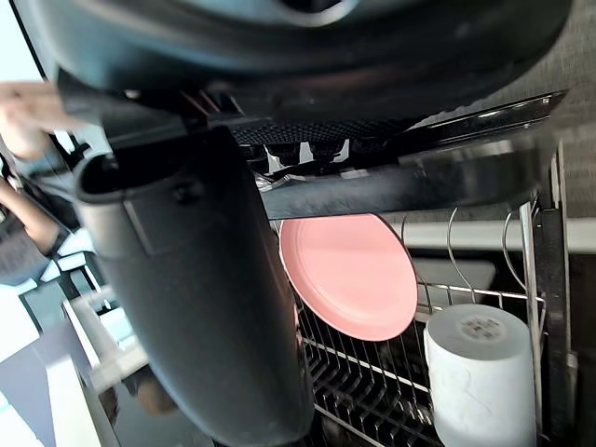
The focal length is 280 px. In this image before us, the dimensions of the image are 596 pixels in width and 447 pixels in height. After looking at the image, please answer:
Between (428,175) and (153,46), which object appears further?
(428,175)

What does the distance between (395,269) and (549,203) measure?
0.155m

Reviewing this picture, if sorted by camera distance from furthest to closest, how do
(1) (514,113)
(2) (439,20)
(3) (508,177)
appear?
(1) (514,113), (3) (508,177), (2) (439,20)

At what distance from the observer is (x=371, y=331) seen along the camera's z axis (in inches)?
14.53

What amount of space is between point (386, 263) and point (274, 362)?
288mm

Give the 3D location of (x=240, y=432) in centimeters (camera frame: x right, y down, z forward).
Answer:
(-1.4, 4.6, 6.3)

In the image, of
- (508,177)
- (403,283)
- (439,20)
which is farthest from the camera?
(403,283)

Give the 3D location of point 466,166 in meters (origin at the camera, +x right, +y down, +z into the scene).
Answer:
(0.041, -0.016, 0.071)

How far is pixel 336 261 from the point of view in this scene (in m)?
0.376

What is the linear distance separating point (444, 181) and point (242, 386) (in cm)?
6.9

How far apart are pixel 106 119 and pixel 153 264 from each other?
0.026 m

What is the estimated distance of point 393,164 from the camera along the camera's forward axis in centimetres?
8.1

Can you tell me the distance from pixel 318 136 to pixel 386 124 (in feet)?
0.061

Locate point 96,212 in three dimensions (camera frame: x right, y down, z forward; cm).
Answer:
(-3.2, -0.2, 4.3)

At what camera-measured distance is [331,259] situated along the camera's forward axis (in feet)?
1.245

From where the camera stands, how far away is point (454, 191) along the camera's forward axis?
7.4 centimetres

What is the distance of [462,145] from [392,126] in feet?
0.060

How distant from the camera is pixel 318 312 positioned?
407mm

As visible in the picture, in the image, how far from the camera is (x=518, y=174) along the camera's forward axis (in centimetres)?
6.6

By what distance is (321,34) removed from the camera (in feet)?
0.133

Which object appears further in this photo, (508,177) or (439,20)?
(508,177)

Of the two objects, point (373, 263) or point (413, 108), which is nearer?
point (413, 108)

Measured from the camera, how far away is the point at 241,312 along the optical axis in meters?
0.055
